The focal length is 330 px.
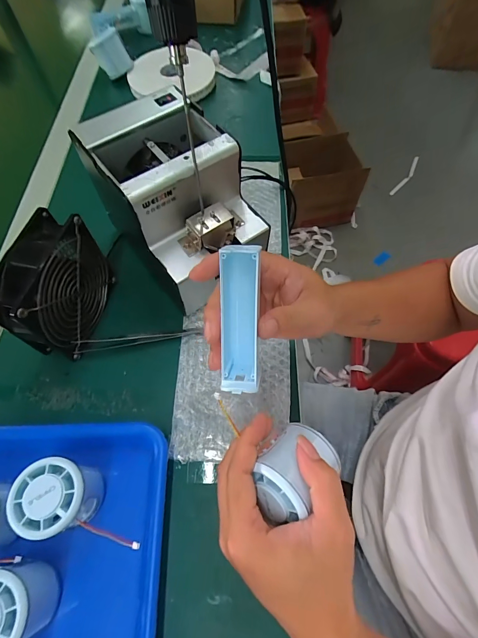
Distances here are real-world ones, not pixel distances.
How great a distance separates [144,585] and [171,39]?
0.44 m

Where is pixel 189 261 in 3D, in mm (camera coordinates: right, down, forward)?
(-52, -59, 341)

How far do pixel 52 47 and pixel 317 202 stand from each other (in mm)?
1055

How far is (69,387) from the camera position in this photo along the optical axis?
36.1 cm

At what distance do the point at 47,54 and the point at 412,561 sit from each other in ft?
5.37

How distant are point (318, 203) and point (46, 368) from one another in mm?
1155

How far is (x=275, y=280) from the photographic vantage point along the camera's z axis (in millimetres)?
264

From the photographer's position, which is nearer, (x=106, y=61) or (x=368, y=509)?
(x=368, y=509)

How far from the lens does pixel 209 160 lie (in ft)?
1.03

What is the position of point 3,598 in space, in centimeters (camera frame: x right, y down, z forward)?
(-16.8, 20.0, 23.5)

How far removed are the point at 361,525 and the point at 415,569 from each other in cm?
8.6

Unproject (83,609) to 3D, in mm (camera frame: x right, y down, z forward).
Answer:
(-136, 255, 289)

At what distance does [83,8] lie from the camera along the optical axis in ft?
3.58

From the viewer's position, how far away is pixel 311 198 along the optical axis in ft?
4.08

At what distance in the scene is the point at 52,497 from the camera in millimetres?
261

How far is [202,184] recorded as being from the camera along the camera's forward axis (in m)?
0.33

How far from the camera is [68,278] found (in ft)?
1.07

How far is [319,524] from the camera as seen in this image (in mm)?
205

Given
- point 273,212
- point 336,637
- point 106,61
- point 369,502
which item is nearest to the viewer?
point 336,637

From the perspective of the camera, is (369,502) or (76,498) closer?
(76,498)

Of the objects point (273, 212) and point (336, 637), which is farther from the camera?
point (273, 212)

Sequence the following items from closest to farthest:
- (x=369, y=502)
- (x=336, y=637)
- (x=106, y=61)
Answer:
(x=336, y=637) < (x=369, y=502) < (x=106, y=61)

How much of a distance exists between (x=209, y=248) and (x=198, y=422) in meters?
0.18
